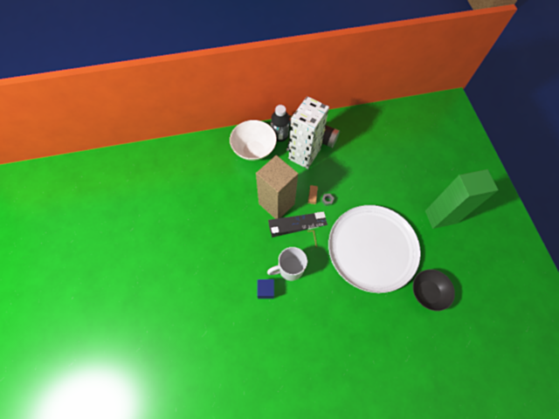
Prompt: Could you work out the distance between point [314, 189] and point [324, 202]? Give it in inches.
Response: About 2.0 inches.

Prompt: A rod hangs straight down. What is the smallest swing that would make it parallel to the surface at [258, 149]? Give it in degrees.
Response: About 88 degrees.

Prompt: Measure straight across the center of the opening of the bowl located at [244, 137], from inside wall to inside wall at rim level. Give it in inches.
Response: About 5.5 inches.

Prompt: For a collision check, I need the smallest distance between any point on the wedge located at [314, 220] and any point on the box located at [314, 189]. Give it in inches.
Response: About 1.2 inches.

